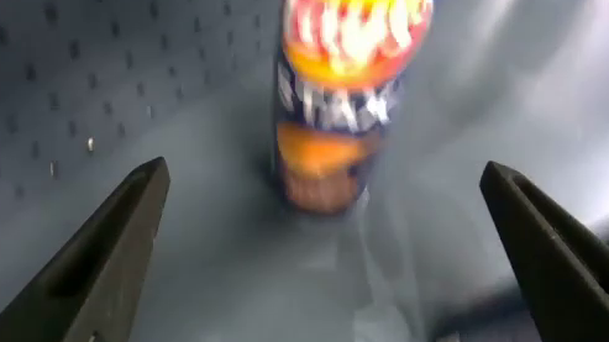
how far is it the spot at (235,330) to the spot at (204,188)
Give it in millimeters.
98
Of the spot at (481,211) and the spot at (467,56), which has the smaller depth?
spot at (481,211)
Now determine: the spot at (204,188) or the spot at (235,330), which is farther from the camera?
spot at (204,188)
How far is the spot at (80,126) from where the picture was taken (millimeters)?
266
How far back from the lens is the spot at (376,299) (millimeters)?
234
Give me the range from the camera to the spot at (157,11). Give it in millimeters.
248
